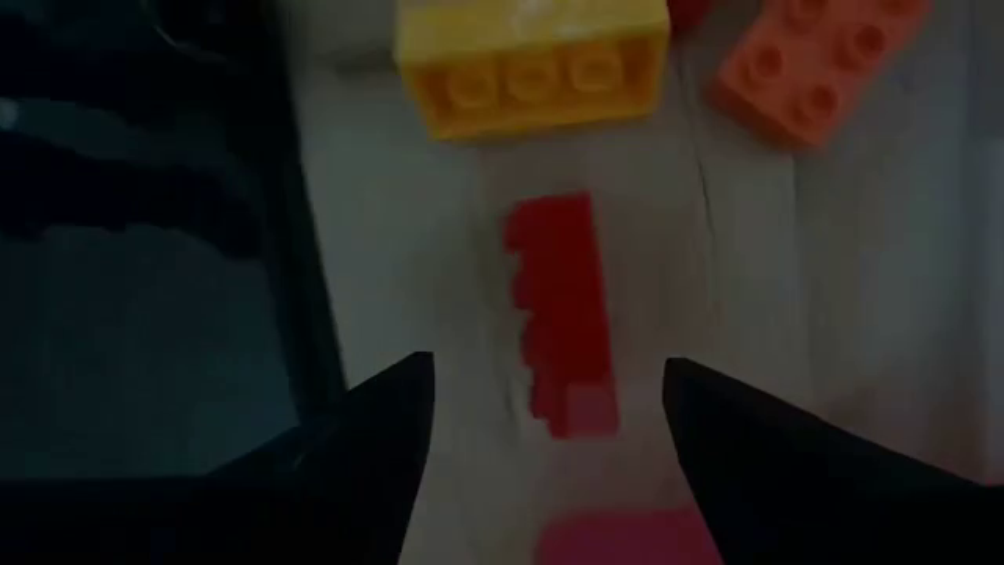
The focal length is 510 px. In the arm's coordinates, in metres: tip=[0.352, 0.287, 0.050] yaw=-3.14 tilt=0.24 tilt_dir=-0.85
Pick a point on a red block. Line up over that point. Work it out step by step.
Red block: at (549, 229)
Spot straight below the gripper: (563, 342)
Error right in the image ≈ -0.004 m
Error up in the image ≈ 0.029 m
Image right, in the arm's axes = (cos(yaw), sin(yaw)) = (cos(-3.14), sin(-3.14)) = (-1.000, -0.002)
Image up, in the arm's axes = (-sin(yaw), cos(yaw)) = (0.002, -1.000)
Move = error right × image right + error up × image up = -0.004 × (-1.000, -0.002) + 0.029 × (0.002, -1.000) = (0.004, -0.029) m
Goal = tip + move = (0.352, 0.287) + (0.004, -0.029) = (0.356, 0.258) m
Distance to move = √(0.004² + (-0.029)²) = 0.029 m
Lined up before moving (within 0.02 m)? 0.029 ≥ 0.02, so no
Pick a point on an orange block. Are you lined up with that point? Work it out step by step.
Orange block: at (818, 46)
Spot straight below the gripper: (563, 342)
Error right in the image ≈ 0.060 m
Error up in the image ≈ 0.074 m
Image right, in the arm's axes = (cos(yaw), sin(yaw)) = (cos(-3.14), sin(-3.14)) = (-1.000, -0.002)
Image up, in the arm's axes = (-sin(yaw), cos(yaw)) = (0.002, -1.000)
Move = error right × image right + error up × image up = 0.060 × (-1.000, -0.002) + 0.074 × (0.002, -1.000) = (-0.060, -0.074) m
Goal = tip + move = (0.352, 0.287) + (-0.060, -0.074) = (0.292, 0.213) m
Distance to move = √((-0.060)² + (-0.074)²) = 0.095 m
Lined up (within 0.02 m)? 0.095 ≥ 0.02, so no
